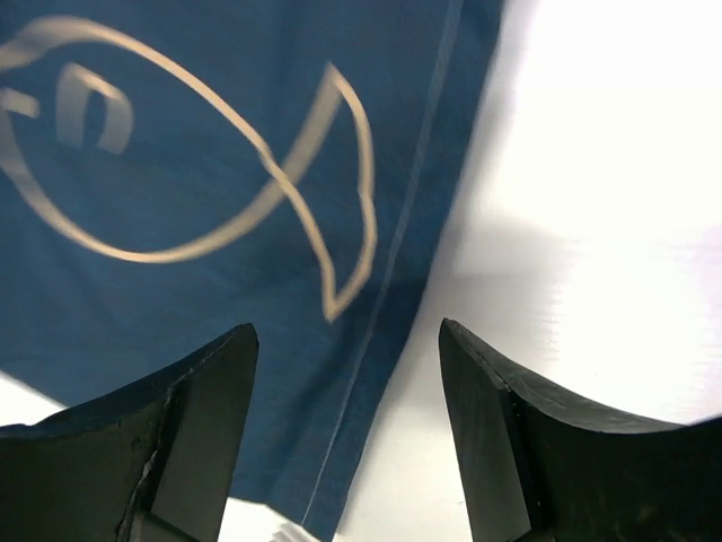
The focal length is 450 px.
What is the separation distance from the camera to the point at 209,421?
104mm

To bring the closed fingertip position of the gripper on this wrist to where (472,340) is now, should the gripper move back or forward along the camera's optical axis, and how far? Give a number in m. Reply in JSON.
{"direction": "back", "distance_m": 0.025}

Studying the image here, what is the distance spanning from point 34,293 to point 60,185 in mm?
75

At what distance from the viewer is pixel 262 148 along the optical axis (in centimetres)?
19.9

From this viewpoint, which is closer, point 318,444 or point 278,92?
point 278,92

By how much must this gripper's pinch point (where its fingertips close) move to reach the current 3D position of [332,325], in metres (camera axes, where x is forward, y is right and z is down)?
(0.060, -0.009, 0.005)

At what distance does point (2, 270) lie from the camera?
0.275 metres

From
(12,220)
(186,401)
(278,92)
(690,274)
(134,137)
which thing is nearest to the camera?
(186,401)

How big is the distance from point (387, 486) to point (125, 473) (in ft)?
0.586

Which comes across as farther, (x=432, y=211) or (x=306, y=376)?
(x=306, y=376)

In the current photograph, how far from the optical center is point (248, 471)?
249 mm

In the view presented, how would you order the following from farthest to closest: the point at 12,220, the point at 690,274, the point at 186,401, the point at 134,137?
1. the point at 12,220
2. the point at 134,137
3. the point at 690,274
4. the point at 186,401

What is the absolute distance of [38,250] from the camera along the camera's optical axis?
10.24 inches

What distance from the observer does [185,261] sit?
22.7cm

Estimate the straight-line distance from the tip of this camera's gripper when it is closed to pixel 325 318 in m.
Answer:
0.062

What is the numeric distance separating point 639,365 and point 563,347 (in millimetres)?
28

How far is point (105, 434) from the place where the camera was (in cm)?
6.4

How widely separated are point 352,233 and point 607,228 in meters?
0.100

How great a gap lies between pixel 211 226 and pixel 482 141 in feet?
0.431

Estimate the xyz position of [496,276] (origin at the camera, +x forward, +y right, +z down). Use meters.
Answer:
(0.181, 0.054, 0.001)

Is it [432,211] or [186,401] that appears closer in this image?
[186,401]

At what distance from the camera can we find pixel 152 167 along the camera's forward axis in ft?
0.722

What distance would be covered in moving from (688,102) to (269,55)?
15.8cm

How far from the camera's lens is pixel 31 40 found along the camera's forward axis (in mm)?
224

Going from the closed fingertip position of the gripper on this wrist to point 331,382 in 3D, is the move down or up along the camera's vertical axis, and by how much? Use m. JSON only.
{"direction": "down", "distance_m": 0.033}

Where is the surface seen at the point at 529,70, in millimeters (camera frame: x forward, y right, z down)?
(160, 60, -73)

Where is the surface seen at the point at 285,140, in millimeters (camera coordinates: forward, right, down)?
(194, -34, -58)
